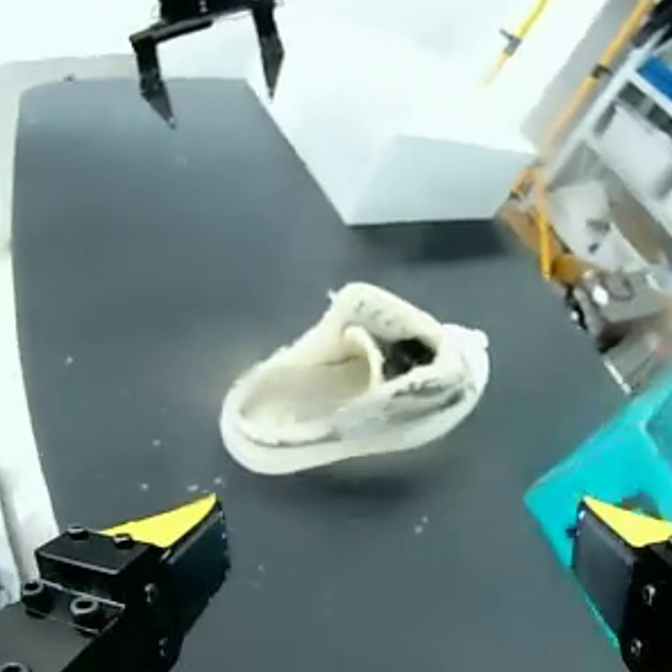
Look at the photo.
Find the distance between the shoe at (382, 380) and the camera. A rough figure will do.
That's 35 centimeters.

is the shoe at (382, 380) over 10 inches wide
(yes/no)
no

